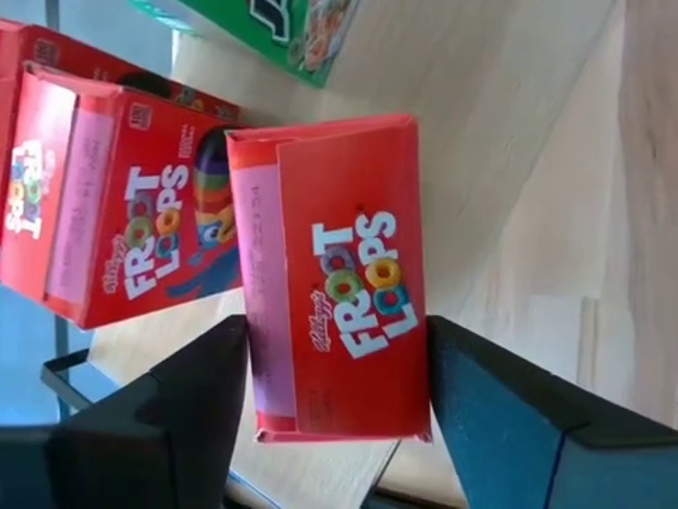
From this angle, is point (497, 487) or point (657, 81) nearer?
point (497, 487)

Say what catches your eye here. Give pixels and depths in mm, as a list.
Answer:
- red cereal box [338, 318]: 96 mm

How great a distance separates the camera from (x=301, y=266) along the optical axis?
0.095m

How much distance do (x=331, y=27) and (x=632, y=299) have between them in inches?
10.15

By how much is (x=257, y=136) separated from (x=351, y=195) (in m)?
0.023

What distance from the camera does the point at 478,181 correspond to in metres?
0.203

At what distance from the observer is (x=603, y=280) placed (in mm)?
318

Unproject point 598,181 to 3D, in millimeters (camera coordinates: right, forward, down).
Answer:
(170, 316, -48)

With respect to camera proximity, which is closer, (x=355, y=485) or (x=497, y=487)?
(x=497, y=487)

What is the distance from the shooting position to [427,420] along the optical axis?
0.331ft

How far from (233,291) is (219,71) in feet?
0.391

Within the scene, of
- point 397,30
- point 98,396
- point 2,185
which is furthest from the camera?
point 98,396

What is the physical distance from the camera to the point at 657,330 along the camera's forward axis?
309 mm

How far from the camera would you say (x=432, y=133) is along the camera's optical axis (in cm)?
20.8

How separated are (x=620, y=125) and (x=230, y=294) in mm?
269

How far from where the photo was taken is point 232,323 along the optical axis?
9.6 cm

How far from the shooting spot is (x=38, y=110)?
0.407 feet

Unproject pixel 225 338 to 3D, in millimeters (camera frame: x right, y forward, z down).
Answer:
(-22, 87, 16)
